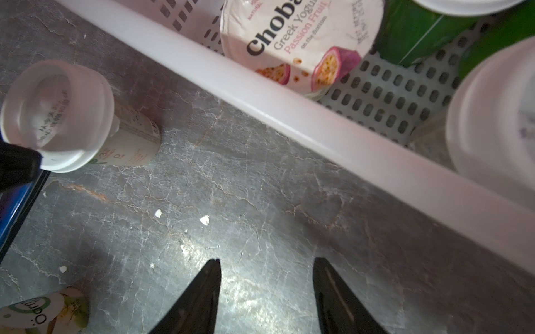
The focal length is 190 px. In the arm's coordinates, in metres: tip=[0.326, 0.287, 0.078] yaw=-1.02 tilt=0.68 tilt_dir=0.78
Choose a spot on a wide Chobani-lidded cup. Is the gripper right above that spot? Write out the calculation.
Wide Chobani-lidded cup: at (298, 35)
Where the gripper would land: (279, 244)
Gap right in the picture ≈ 0.020 m
Gap up in the picture ≈ 0.125 m
Picture right, in the arm's axes = (cos(yaw), sin(yaw)) = (cos(-1.02), sin(-1.02)) = (0.523, -0.852)
Picture up, in the arm's axes = (-sin(yaw), cos(yaw)) = (0.852, 0.523)
Move = gap right × picture right + gap up × picture up = 0.020 × (0.523, -0.852) + 0.125 × (0.852, 0.523) = (0.117, 0.048) m
Goal = tip + move = (0.326, 0.287) + (0.117, 0.048) = (0.443, 0.335) m
Length of the move = √(0.117² + 0.048²) = 0.126 m
Lined up (within 0.02 m)? 0.126 ≥ 0.02, so no
